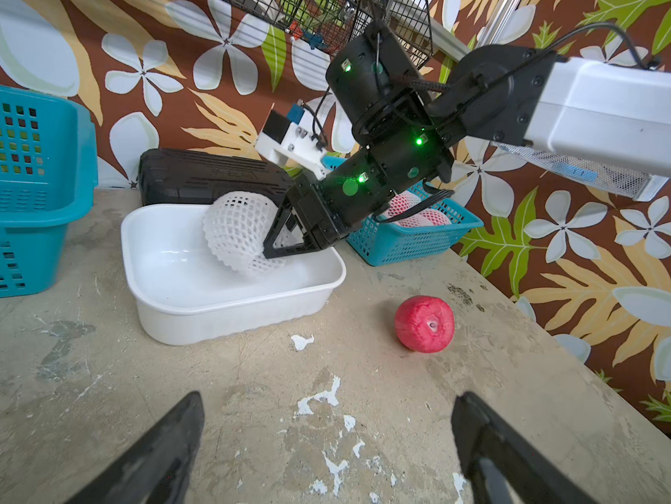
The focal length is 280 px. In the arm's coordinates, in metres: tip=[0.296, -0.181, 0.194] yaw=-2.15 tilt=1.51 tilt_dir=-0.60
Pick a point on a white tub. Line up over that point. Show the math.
White tub: pixel (235, 314)
Where the gripper would land: below the image
Error right in the image ~ -0.052 m
Error up in the image ~ 0.155 m
Image right, in the arm's axes = (cos(yaw), sin(yaw)) = (cos(-2.15), sin(-2.15)) = (-0.547, -0.837)
Image up, in the arm's axes = (-sin(yaw), cos(yaw)) = (0.837, -0.547)
Move = error right * image right + error up * image up = -0.052 * (-0.547, -0.837) + 0.155 * (0.837, -0.547) = (0.158, -0.041) m
New position = tip + move = (0.296, -0.181) + (0.158, -0.041) = (0.454, -0.222) m
Distance to move = sqrt(0.158**2 + (-0.041)**2) = 0.163 m
Lined up before the move (within 0.02 m)? 0.163 >= 0.02, so no
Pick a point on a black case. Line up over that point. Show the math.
Black case: pixel (209, 179)
Where the gripper would land: below the image
Error right in the image ~ -0.155 m
Error up in the image ~ 0.356 m
Image right, in the arm's axes = (cos(yaw), sin(yaw)) = (cos(-2.15), sin(-2.15)) = (-0.547, -0.837)
Image up, in the arm's axes = (-sin(yaw), cos(yaw)) = (0.837, -0.547)
Move = error right * image right + error up * image up = -0.155 * (-0.547, -0.837) + 0.356 * (0.837, -0.547) = (0.383, -0.065) m
New position = tip + move = (0.296, -0.181) + (0.383, -0.065) = (0.679, -0.246) m
Distance to move = sqrt(0.383**2 + (-0.065)**2) = 0.388 m
Lined up before the move (within 0.02 m)? 0.388 >= 0.02, so no
